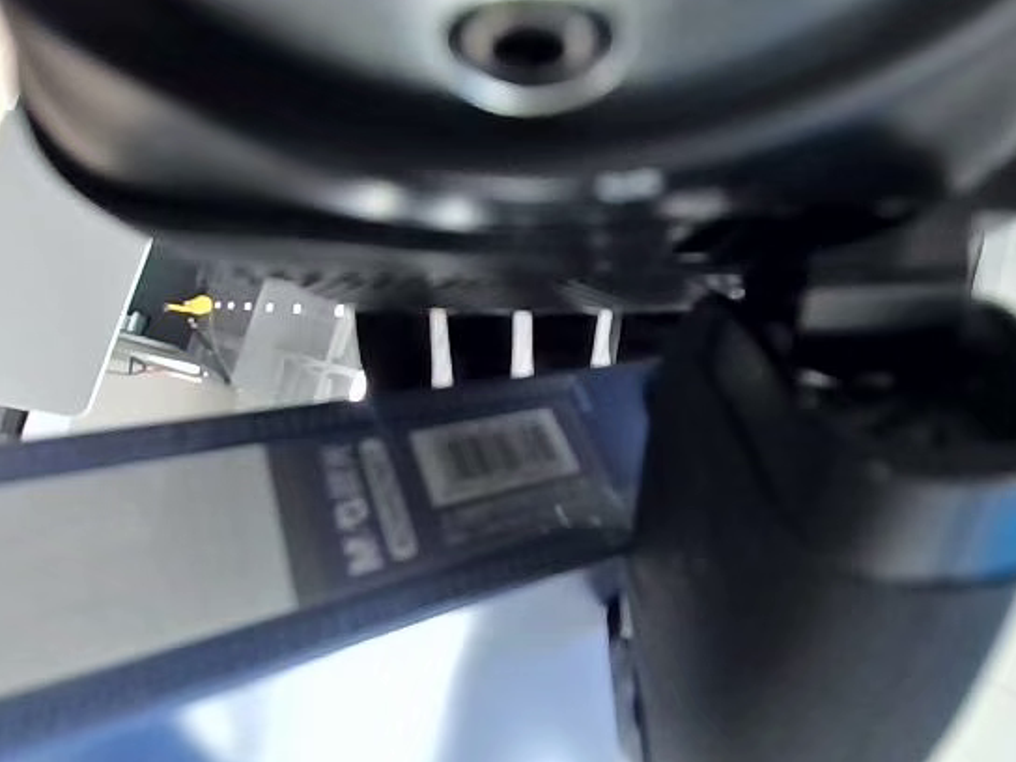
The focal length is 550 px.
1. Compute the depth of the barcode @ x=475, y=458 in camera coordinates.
I'd say 8.4 cm.
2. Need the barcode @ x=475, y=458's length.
It measures roughly 2.3 cm.
